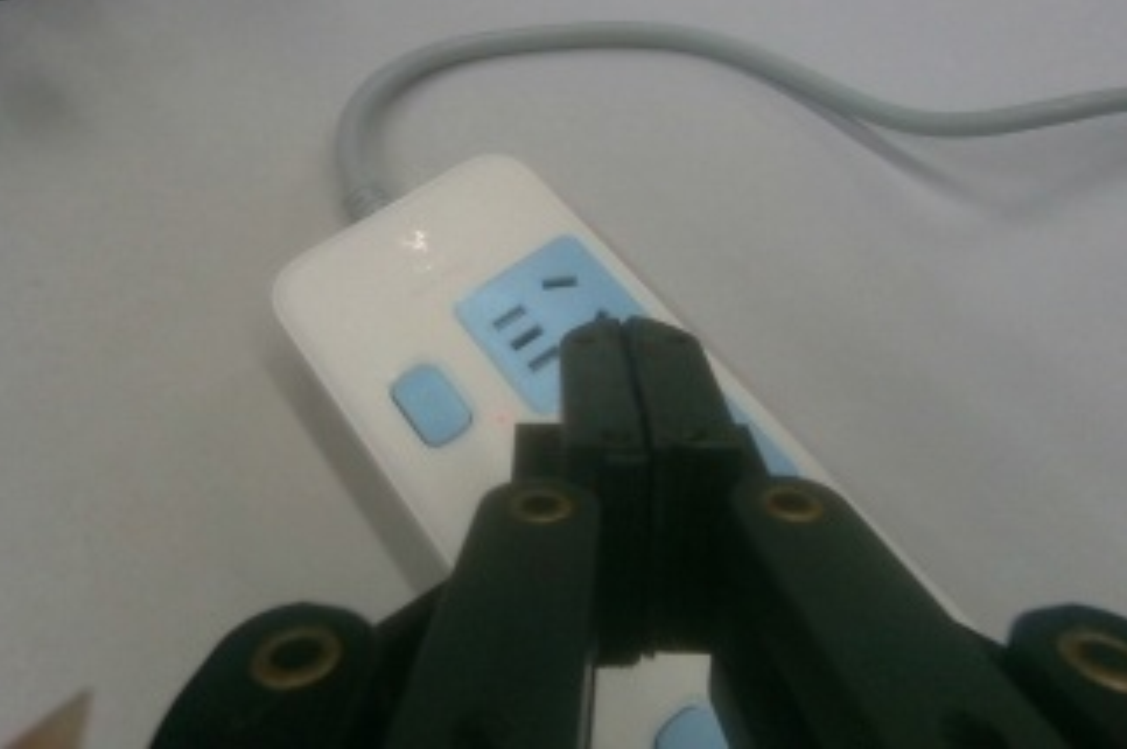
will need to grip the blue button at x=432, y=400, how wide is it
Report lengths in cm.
1.1 cm.
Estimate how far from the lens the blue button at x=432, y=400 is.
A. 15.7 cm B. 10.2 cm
A
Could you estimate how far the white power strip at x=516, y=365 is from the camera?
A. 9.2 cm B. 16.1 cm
B
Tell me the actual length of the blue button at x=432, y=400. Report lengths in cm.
1.7 cm.
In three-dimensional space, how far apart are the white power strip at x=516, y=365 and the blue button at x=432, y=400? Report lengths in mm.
19 mm.
